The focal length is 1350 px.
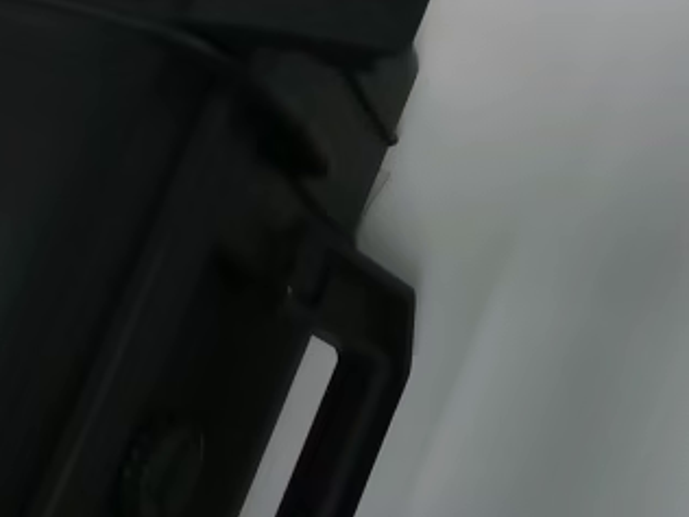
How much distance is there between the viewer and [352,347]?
303 millimetres

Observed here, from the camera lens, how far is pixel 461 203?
0.34 metres

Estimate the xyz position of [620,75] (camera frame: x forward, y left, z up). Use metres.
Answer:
(0.333, -0.067, 0.045)

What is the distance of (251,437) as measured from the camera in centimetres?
32.1

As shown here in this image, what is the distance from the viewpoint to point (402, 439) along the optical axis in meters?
0.33

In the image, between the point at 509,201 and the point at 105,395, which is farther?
the point at 509,201

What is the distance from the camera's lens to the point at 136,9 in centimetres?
24.2

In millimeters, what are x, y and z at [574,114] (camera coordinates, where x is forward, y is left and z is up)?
(334, -56, 35)

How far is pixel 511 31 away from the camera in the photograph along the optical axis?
34.2 centimetres

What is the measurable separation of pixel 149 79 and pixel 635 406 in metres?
0.14

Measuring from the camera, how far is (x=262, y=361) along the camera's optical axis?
30.8cm

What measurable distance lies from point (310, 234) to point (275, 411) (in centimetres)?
6.1

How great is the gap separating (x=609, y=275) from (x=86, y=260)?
139 millimetres

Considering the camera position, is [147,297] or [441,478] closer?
[147,297]

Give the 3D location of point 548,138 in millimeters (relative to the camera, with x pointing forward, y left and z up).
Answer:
(334, -50, 30)

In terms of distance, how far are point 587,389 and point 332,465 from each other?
0.209ft

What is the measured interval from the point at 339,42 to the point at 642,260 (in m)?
0.13

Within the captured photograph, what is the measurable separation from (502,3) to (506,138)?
0.116 ft

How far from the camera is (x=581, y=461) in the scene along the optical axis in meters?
0.32

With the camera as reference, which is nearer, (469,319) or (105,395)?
(105,395)

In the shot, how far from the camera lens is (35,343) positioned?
0.23 m
